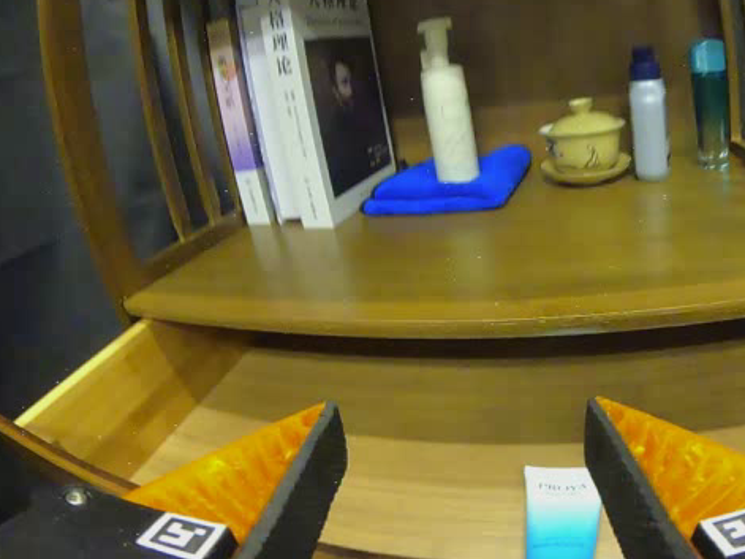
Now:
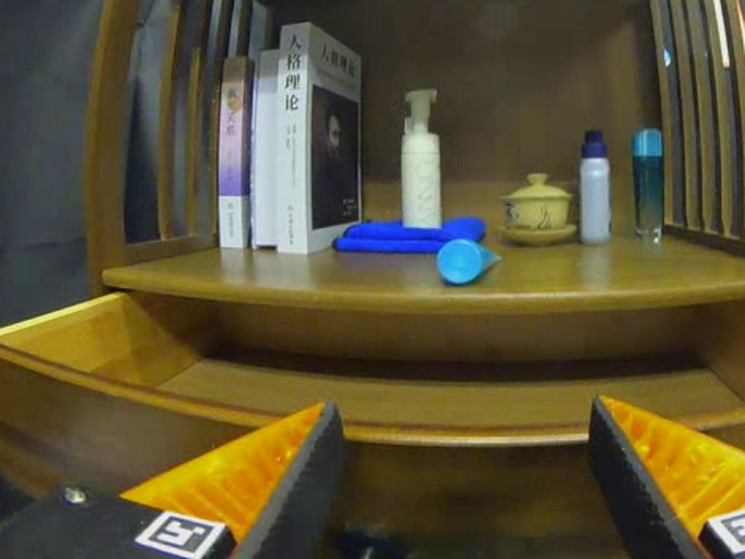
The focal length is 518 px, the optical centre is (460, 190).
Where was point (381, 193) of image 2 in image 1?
[414, 131]
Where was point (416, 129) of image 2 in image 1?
[435, 63]
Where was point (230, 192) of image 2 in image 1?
[244, 167]
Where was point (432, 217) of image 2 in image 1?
[466, 163]
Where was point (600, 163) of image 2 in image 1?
[652, 87]
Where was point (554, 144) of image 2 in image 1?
[602, 53]
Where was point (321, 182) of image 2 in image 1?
[337, 141]
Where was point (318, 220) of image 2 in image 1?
[340, 185]
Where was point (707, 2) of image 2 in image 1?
out of view
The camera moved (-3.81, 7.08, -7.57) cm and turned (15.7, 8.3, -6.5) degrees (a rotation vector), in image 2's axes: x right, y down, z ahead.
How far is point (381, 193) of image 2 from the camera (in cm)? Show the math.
Same point in image 1: (414, 131)
Lens distortion: too large to triangulate
Depth by eye ≈ 66.1 cm
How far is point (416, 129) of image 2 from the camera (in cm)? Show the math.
Same point in image 1: (435, 63)
Lens distortion: too large to triangulate
Depth by eye ≈ 57.5 cm
